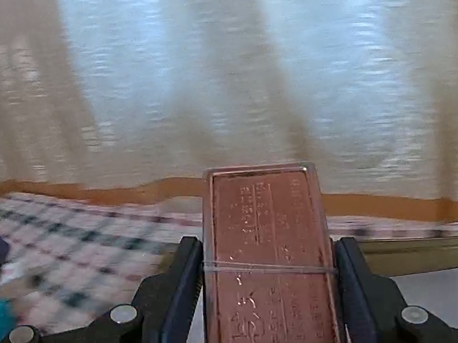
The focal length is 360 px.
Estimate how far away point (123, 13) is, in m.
0.398
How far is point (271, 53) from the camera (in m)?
0.341
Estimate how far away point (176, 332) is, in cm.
8.0
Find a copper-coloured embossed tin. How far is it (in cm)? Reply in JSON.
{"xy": [269, 316], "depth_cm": 9.8}
